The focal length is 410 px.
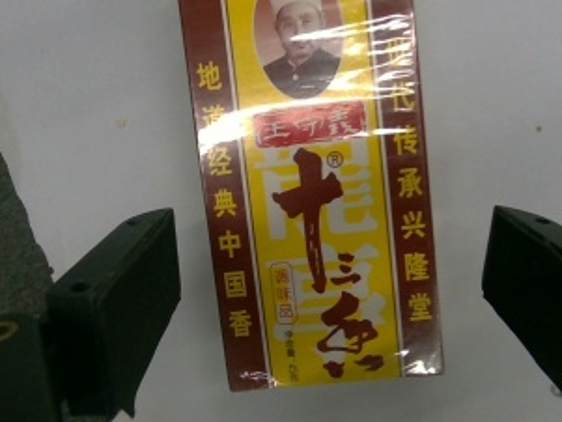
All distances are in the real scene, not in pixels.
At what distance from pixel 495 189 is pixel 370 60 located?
0.061 metres

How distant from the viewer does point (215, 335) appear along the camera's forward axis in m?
0.138

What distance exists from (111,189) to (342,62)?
0.279ft

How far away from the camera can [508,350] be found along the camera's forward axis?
0.131 meters

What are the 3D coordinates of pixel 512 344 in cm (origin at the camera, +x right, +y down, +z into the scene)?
(7.6, 4.4, 13.0)

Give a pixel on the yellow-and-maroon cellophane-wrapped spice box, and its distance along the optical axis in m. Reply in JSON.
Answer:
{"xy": [318, 183], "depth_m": 0.102}

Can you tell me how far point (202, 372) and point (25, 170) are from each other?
0.297 feet

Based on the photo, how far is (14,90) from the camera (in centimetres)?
13.3

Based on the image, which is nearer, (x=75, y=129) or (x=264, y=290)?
(x=264, y=290)

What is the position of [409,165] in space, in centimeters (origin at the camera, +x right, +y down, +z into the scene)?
(3.2, -1.1, 9.9)

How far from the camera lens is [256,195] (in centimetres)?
10.3

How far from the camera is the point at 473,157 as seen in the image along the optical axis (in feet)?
0.409

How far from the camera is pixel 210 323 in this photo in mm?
138

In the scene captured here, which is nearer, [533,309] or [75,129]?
[533,309]

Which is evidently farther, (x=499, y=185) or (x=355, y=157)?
(x=499, y=185)

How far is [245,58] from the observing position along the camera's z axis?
3.94 inches

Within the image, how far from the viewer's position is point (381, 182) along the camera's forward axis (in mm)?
100

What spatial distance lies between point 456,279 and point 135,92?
11.9cm
